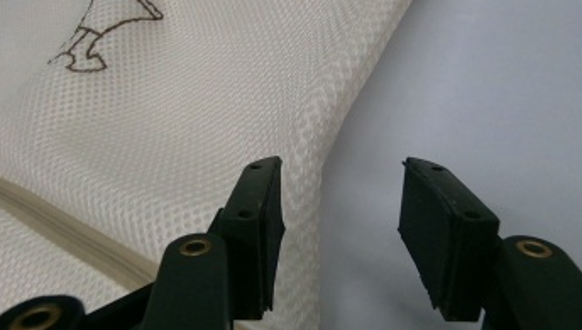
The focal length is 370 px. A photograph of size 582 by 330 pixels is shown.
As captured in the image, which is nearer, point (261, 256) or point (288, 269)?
point (261, 256)

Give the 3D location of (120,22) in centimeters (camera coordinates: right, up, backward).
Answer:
(-11.0, 9.2, -24.7)

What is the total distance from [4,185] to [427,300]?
0.234 m

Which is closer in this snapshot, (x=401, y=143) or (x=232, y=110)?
(x=401, y=143)

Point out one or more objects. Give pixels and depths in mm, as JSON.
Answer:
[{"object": "mat", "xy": [530, 99], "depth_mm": 147}]

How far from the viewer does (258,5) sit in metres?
0.227

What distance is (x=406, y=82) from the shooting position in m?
0.170

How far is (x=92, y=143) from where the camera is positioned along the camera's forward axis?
0.209m

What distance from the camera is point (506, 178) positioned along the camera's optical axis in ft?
0.435

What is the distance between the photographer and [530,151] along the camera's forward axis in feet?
0.444

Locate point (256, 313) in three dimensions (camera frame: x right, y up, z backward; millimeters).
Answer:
(-7, -31, -77)

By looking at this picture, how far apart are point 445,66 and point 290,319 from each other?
133 millimetres

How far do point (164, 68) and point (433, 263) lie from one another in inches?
7.89

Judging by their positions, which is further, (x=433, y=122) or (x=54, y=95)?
(x=54, y=95)

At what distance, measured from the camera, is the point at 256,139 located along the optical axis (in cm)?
18.0

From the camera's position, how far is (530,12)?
0.563 feet

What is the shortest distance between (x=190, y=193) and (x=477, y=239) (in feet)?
0.420

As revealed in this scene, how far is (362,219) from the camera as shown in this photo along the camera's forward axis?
14.0cm
